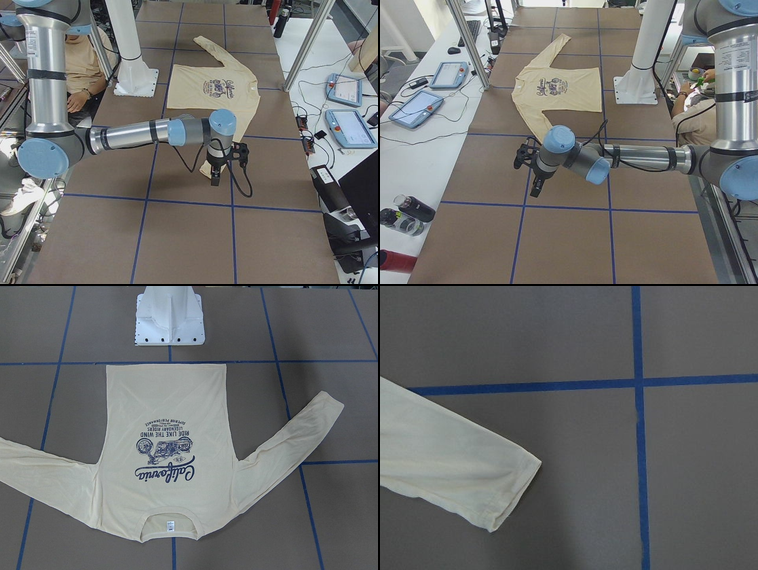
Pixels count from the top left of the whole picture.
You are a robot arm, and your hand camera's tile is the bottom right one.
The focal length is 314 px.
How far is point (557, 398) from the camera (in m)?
0.36
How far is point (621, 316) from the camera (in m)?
0.36
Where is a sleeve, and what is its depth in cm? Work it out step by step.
Position in the image: (441, 455)
Edges: (423, 499), (462, 417)
Span in pixels = sqrt((462 - 423)**2 + (499 - 417)**2) = 91 px
Real span ~ 10.0 cm
Distance from the camera = focal length * real span / span in pixels = 314 * 10.0 / 91 = 34.5 cm
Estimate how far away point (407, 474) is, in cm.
34.7
